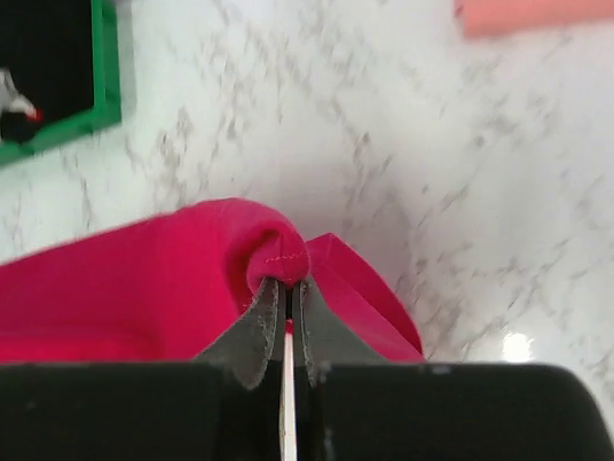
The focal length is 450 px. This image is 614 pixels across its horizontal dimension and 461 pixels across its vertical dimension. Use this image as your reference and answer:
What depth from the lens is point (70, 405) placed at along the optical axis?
3.2 cm

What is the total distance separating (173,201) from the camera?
0.62m

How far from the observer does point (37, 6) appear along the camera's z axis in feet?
1.97

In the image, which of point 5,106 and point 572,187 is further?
point 5,106

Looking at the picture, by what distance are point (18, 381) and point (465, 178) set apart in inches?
20.08

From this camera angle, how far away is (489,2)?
0.49 meters

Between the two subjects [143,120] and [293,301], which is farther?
[143,120]

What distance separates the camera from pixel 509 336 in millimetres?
458

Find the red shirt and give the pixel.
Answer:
[103, 276]

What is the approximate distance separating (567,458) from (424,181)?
1.644 feet

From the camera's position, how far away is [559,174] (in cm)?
46.8

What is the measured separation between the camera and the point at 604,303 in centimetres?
43.6

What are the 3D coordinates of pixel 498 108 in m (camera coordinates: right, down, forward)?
(0.214, -0.136, 0.500)

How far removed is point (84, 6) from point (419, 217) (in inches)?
22.96

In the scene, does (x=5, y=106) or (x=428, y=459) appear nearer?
(x=428, y=459)

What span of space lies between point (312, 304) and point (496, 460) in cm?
8.1

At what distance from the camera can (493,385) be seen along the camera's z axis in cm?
3.3

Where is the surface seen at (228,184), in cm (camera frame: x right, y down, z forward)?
(-10.5, -6.2, 59.7)
